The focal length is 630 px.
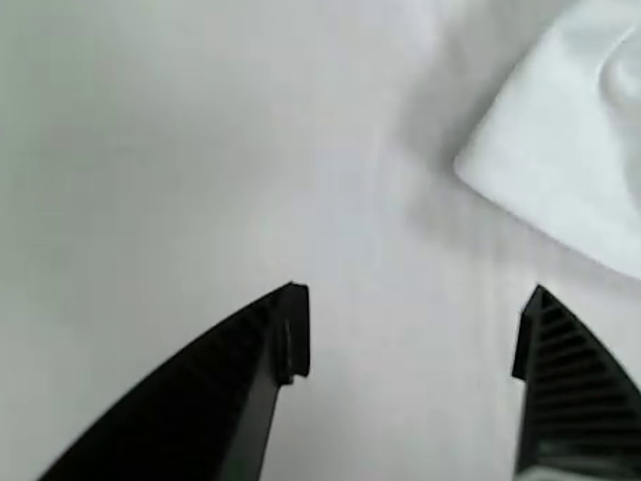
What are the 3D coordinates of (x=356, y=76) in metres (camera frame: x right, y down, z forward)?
(0.013, -0.058, 0.219)

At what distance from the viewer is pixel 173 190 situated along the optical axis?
0.243 m

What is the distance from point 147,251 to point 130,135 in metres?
0.046

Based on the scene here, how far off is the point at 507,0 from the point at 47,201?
190 mm

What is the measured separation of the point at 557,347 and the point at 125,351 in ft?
0.654

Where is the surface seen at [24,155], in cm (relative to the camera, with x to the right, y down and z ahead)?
(-11.9, -3.4, 25.3)

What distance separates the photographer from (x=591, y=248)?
217mm

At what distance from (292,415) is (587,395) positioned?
0.174m

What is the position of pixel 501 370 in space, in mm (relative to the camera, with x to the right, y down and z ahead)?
(66, 47, 233)

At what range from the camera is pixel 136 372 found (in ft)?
0.870

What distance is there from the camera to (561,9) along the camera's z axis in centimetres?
20.2

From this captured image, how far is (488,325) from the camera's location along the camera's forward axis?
0.756ft

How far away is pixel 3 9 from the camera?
24.0 centimetres

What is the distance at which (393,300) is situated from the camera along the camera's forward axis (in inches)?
9.27

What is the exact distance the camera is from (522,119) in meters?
0.213

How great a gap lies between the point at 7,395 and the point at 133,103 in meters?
0.143

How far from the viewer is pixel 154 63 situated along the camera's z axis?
23.3cm

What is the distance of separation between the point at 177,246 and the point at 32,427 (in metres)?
0.111
